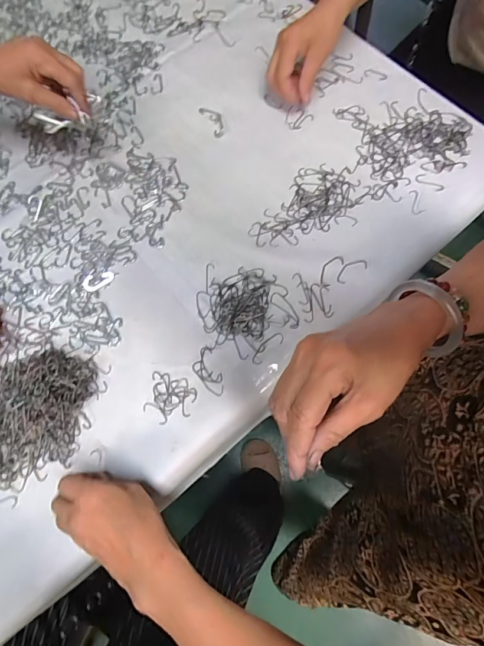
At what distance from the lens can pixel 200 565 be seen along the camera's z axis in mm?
628

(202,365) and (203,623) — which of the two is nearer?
(203,623)

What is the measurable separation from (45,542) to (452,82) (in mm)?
899

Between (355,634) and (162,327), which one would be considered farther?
(355,634)

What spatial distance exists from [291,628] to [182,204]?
1.171 meters

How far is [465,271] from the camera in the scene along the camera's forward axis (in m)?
0.320

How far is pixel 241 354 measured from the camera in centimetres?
44.5

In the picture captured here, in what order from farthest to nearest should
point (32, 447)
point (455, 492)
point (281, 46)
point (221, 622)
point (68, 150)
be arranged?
point (68, 150), point (281, 46), point (32, 447), point (455, 492), point (221, 622)

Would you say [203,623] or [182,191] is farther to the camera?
[182,191]

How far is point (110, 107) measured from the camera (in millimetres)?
552

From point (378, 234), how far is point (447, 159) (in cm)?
14.7

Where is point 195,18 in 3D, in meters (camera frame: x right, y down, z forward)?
(-0.072, -0.467, 0.588)

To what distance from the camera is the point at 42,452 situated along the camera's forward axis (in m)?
0.425

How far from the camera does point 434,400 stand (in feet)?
1.304

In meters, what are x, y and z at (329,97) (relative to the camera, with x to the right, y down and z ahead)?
(0.124, -0.320, 0.544)

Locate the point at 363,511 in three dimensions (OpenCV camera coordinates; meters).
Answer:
(0.160, 0.248, 0.505)

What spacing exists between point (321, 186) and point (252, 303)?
0.615 feet

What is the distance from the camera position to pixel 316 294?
463 millimetres

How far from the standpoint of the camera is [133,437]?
42.7 centimetres

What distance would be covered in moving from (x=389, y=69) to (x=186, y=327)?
1.553ft

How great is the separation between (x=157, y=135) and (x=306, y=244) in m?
0.266

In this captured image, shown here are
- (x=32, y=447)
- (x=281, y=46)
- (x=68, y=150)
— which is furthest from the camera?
(x=68, y=150)

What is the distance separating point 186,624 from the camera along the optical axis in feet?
0.933
